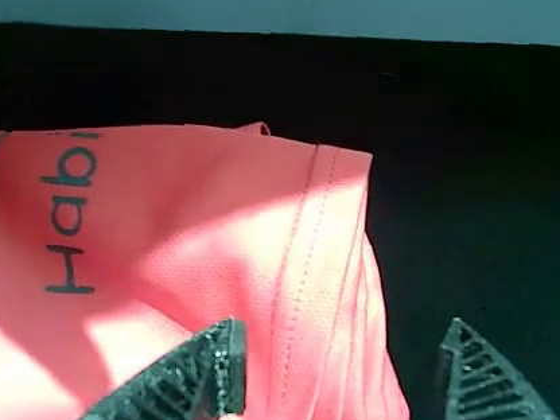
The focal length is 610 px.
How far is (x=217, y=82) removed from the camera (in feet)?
1.083

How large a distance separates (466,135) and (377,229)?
8.9 centimetres

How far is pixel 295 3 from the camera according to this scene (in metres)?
0.340

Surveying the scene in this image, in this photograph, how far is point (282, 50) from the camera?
1.145 feet

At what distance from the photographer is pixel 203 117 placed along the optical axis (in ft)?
1.042

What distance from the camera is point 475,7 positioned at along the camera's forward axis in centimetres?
36.1

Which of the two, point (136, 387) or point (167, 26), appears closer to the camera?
point (136, 387)

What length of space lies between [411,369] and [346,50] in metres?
0.186

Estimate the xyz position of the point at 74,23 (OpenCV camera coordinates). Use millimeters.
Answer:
(-108, -97, 328)

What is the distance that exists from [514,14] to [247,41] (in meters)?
0.162

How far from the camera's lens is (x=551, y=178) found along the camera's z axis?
1.175ft

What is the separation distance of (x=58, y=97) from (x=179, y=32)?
0.077m

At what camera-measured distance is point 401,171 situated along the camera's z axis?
335 mm

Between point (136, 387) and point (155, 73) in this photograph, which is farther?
point (155, 73)

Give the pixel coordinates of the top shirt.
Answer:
[109,259]

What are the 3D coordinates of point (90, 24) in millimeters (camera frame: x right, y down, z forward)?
(-100, -98, 330)

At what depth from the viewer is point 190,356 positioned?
0.118 meters

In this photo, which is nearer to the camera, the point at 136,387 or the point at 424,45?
the point at 136,387
